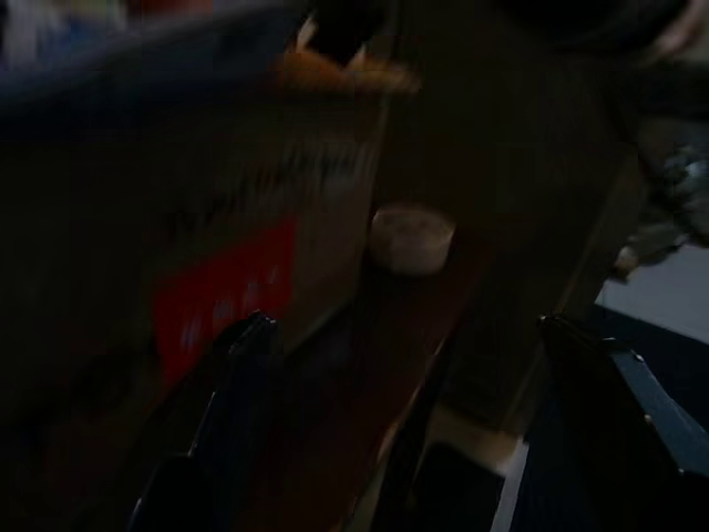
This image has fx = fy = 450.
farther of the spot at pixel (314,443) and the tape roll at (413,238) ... the tape roll at (413,238)
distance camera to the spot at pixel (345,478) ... 0.242 meters
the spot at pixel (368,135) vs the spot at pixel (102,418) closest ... the spot at pixel (102,418)
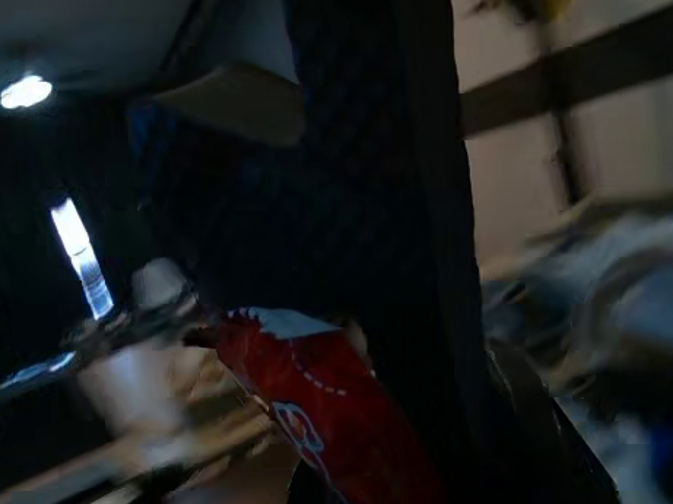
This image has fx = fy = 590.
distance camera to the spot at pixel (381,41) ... 0.064 meters
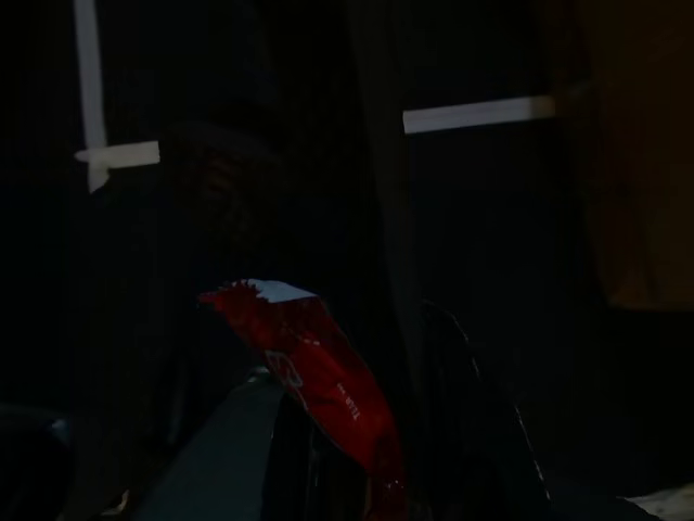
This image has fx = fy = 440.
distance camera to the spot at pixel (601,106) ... 0.529 meters
